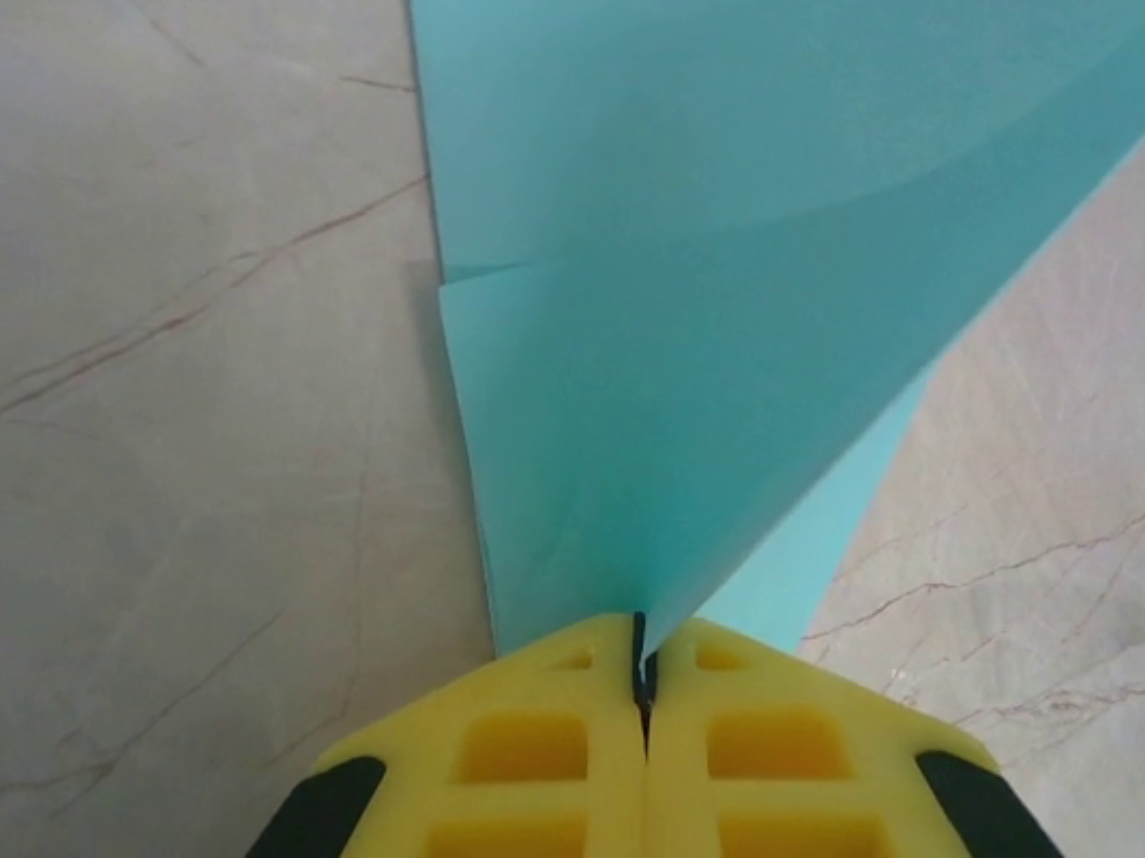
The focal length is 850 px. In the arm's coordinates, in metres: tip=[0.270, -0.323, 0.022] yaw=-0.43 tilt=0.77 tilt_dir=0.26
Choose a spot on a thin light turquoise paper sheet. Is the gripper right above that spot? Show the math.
Thin light turquoise paper sheet: at (772, 91)
Where the gripper would land: (621, 652)
Gap right in the image ≈ 0.021 m
Gap up in the image ≈ 0.067 m
Image right, in the arm's axes = (cos(yaw), sin(yaw)) = (cos(-0.43), sin(-0.43)) = (0.909, -0.417)
Image up, in the arm's axes = (-sin(yaw), cos(yaw)) = (0.417, 0.909)
Move = gap right × image right + gap up × image up = 0.021 × (0.909, -0.417) + 0.067 × (0.417, 0.909) = (0.047, 0.052) m
New position = tip + move = (0.270, -0.323) + (0.047, 0.052) = (0.317, -0.271) m
Distance to move = √(0.047² + 0.052²) = 0.070 m
Lined up (within 0.02 m)? 0.070 ≥ 0.02, so no
